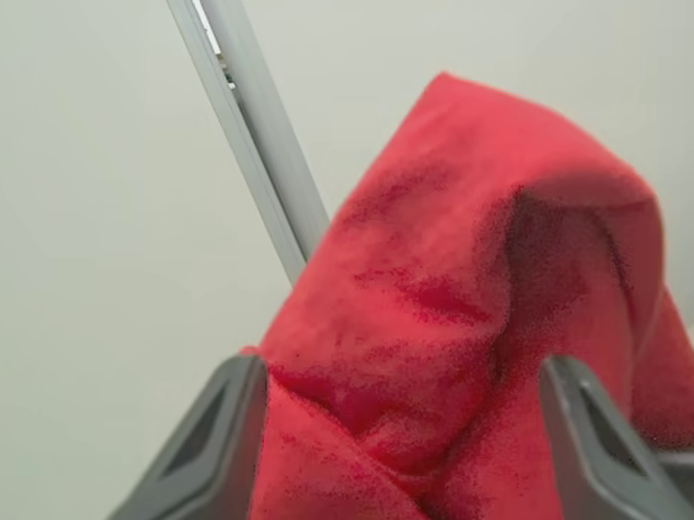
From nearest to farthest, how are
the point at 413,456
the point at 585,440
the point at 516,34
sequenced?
the point at 585,440, the point at 413,456, the point at 516,34

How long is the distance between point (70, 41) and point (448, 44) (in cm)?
45.3

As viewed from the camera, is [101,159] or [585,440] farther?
[101,159]

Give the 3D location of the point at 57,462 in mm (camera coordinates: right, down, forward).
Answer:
(-240, 170, 605)

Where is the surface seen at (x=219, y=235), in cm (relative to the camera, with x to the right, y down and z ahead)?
(-12.1, -2.3, 71.3)

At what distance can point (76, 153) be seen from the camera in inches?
25.39

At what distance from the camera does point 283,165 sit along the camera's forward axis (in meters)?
0.763

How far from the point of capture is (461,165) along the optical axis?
0.356ft

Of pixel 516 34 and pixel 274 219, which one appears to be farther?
pixel 516 34

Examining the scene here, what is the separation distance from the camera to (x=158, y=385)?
66.0 centimetres

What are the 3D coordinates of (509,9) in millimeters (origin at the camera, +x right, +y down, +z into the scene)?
(224, -342, 984)

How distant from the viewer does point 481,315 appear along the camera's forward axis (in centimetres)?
10.6

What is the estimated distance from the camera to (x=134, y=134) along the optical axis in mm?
675

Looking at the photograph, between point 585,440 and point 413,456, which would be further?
point 413,456

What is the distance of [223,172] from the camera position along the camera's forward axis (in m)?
0.721

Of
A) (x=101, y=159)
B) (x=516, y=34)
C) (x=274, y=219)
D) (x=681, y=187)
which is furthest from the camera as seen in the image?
(x=681, y=187)

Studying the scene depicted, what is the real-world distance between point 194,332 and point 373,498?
598 millimetres

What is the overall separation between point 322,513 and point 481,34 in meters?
0.923

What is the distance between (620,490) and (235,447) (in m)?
0.046

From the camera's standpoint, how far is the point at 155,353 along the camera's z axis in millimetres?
662

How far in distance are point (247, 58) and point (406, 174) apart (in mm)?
675

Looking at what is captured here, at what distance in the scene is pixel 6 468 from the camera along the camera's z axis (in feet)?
1.914
